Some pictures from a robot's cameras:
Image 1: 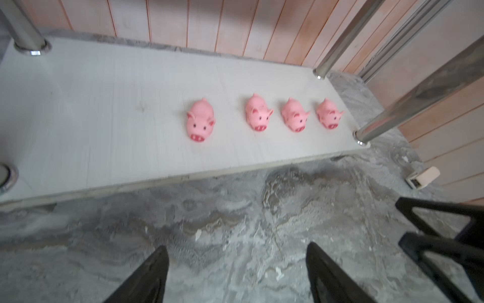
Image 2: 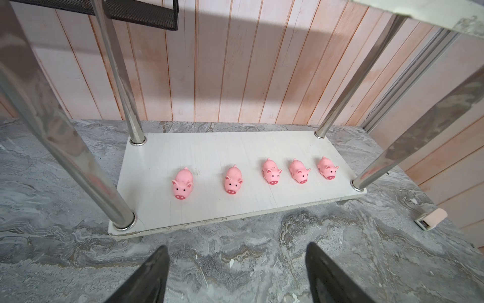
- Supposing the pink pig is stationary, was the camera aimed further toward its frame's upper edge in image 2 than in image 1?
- Yes
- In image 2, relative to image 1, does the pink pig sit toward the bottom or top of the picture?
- Bottom
